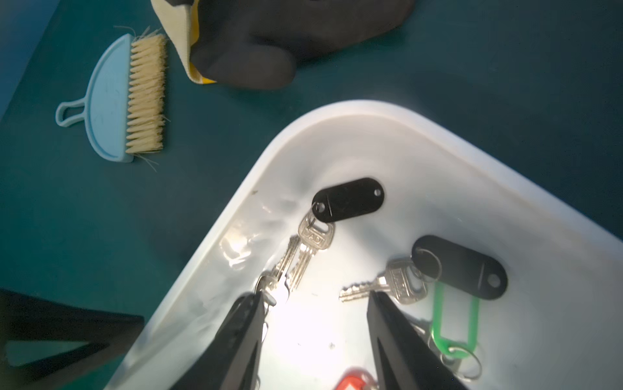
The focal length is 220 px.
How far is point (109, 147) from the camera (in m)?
0.211
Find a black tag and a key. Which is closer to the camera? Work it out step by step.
Black tag: pixel (470, 271), depth: about 11.8 cm
Key: pixel (316, 239), depth: about 15.0 cm
Depths: 11.8 < 15.0
Closer: black tag
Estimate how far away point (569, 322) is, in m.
0.101
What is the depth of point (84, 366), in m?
0.112
